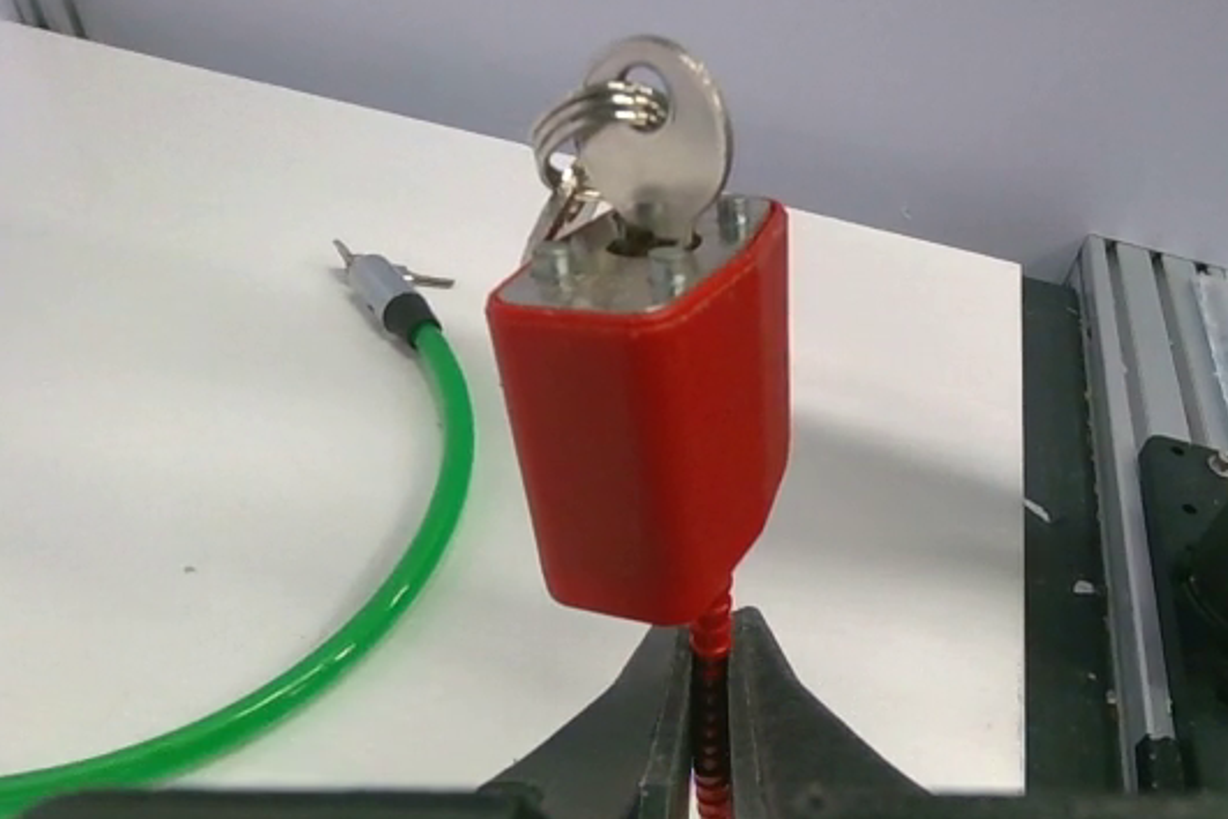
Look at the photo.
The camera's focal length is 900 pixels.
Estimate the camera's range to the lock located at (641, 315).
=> 8.3 centimeters
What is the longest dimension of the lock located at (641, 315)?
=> 5.9 centimeters
